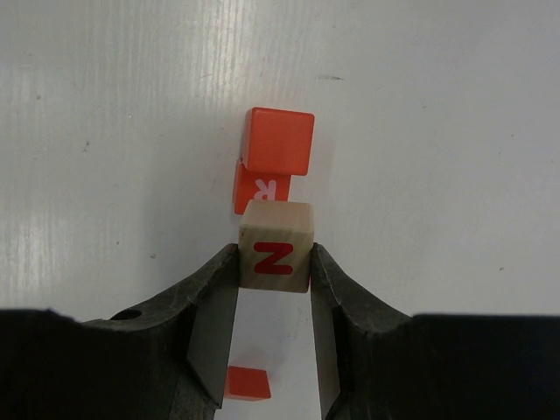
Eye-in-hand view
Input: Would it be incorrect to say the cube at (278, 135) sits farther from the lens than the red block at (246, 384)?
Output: yes
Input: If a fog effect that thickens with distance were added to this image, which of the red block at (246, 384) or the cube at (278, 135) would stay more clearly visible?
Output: the cube
